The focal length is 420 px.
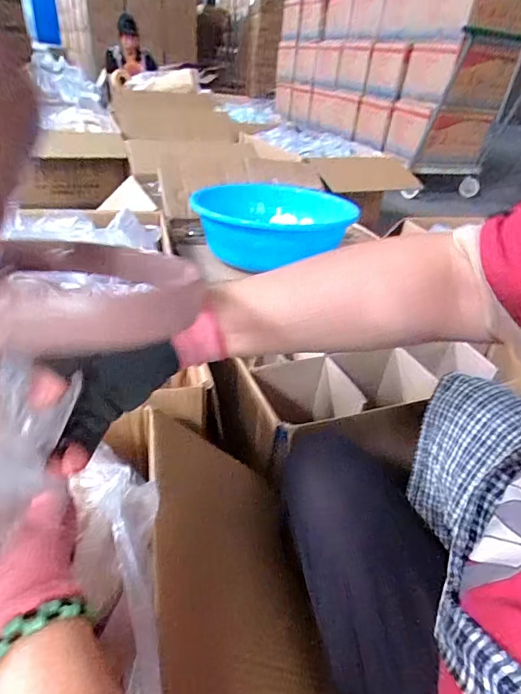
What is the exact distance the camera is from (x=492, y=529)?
26.6 cm

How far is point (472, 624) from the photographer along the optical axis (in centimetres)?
21.3

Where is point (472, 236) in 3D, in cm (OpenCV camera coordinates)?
(13.8, -7.2, 27.1)

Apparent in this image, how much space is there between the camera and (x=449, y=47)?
2.028 meters

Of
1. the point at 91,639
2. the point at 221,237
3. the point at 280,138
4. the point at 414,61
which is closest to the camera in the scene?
the point at 91,639

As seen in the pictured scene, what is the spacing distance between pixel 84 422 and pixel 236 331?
113mm

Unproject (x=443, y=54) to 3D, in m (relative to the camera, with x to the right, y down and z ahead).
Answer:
(0.914, -1.459, 2.086)

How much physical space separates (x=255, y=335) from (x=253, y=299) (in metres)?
0.026

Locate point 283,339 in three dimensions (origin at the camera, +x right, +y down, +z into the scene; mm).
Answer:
(16, -5, 294)

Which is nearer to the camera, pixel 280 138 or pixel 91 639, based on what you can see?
pixel 91 639

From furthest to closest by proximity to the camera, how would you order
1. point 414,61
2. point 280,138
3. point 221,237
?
point 414,61 → point 280,138 → point 221,237

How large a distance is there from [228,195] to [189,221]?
0.267 meters

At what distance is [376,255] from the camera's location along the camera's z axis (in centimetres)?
29.0

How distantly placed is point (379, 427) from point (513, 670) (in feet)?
1.523

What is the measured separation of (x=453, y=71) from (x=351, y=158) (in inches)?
35.84

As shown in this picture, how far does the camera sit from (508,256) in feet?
0.805

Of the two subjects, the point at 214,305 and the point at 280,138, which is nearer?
the point at 214,305

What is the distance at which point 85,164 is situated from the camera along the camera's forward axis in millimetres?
1771

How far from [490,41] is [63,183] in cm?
222.3

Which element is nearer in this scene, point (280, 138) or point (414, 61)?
point (280, 138)

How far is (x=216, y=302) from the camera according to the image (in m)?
0.273

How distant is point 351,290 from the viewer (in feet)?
0.929

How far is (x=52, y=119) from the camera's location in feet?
6.711
